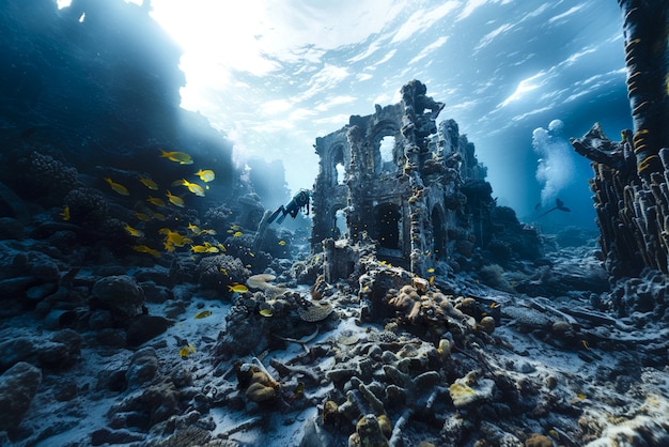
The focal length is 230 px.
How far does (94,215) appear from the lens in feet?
35.7

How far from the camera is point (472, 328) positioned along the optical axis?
243 inches

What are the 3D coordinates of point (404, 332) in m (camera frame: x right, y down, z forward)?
(1.88, 2.91, 6.16)

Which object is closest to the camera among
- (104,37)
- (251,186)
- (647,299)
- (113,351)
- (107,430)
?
(107,430)

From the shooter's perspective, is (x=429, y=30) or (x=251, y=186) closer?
(x=429, y=30)

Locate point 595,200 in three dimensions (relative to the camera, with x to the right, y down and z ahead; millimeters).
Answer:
(12301, -1082, 10797)

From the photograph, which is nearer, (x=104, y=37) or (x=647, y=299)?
(x=647, y=299)

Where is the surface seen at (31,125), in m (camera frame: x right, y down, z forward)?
(-21.04, -6.79, 15.93)

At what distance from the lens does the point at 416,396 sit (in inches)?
151

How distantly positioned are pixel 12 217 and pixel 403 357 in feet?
53.6

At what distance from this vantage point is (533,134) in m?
45.8

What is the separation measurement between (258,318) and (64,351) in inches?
157

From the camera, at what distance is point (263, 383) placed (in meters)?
4.38

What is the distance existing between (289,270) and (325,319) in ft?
38.9

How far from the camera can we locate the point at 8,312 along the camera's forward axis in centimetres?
611

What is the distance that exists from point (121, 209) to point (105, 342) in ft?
35.6

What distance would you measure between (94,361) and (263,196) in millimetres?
43263

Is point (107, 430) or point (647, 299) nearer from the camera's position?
point (107, 430)

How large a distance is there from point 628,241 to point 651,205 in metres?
2.13

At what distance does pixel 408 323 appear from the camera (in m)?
6.24

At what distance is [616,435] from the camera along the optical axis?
3.00 meters

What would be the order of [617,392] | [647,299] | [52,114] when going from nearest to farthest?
1. [617,392]
2. [647,299]
3. [52,114]

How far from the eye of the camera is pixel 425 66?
24.5 meters
